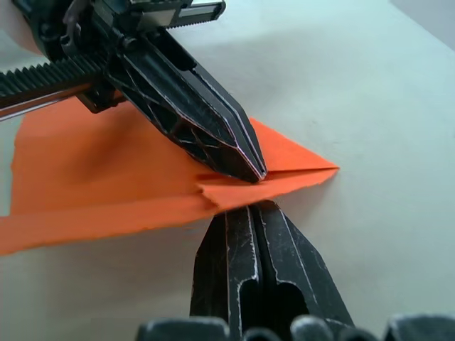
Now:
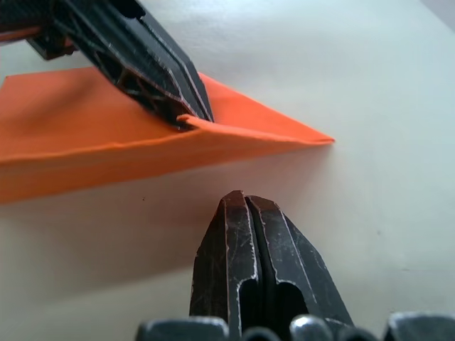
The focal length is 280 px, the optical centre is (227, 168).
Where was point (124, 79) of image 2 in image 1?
moved
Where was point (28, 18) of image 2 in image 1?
moved
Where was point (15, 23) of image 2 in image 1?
moved
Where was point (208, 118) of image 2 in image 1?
moved
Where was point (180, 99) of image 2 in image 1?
moved
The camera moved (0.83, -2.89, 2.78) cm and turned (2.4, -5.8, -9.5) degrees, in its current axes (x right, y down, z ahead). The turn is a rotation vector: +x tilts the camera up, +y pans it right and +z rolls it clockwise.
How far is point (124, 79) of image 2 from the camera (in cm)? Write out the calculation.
Match in image 1: it moved, so can't triangulate
Depth ≈ 10.4 cm
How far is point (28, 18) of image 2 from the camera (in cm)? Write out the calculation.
Match in image 1: it moved, so can't triangulate
Depth ≈ 9.5 cm
